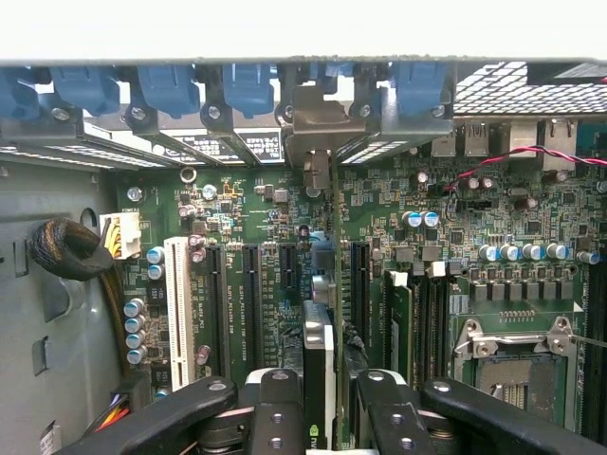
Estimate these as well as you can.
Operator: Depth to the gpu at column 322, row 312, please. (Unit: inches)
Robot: approximately 6.2 inches
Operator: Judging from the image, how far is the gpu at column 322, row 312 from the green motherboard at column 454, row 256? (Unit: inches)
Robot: approximately 4.0 inches
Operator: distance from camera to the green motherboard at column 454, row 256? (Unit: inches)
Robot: approximately 8.6 inches
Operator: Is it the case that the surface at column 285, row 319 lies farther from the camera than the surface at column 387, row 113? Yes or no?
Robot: yes
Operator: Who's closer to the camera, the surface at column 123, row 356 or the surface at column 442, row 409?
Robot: the surface at column 442, row 409
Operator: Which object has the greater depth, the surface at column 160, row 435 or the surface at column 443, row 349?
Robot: the surface at column 443, row 349
